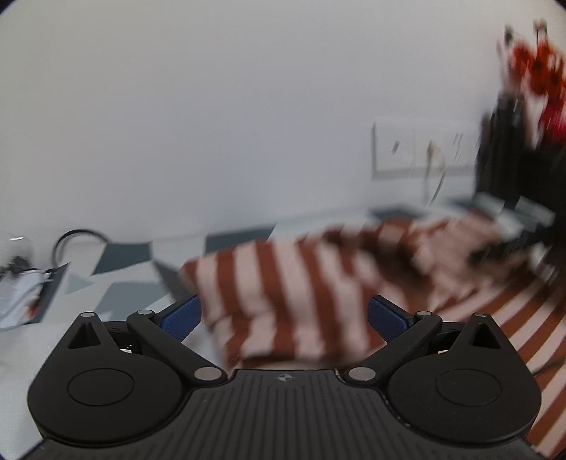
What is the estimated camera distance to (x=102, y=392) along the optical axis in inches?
1.70

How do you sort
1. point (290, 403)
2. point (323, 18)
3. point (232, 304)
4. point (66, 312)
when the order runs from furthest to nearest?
point (323, 18) → point (66, 312) → point (232, 304) → point (290, 403)

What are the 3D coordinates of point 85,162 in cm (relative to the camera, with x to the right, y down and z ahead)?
(-32.9, -11.8, 33.2)

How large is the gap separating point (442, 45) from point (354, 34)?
0.22 m

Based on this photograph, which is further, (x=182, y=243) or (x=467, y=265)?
(x=182, y=243)

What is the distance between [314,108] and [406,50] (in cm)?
22.8

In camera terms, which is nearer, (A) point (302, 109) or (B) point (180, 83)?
(B) point (180, 83)

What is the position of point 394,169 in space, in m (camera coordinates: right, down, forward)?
(0.202, -0.117, 0.444)

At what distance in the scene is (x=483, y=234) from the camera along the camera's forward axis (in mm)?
284

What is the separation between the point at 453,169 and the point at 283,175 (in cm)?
37.1

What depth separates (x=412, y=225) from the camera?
36.5 cm

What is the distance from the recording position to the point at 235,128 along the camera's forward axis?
14.64 inches

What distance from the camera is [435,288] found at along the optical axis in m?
0.22

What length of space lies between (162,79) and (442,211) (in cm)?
52.7

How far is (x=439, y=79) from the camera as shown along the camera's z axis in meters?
0.39

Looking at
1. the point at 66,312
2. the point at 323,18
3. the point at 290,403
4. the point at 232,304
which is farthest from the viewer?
the point at 323,18

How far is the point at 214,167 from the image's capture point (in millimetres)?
388

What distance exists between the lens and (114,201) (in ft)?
1.21

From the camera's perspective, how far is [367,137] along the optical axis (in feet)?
1.36

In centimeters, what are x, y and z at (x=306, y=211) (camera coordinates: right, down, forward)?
(3.7, -3.8, 44.4)

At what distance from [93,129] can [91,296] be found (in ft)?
0.85

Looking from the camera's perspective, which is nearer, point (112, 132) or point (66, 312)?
point (66, 312)

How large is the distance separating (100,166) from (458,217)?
0.62 metres
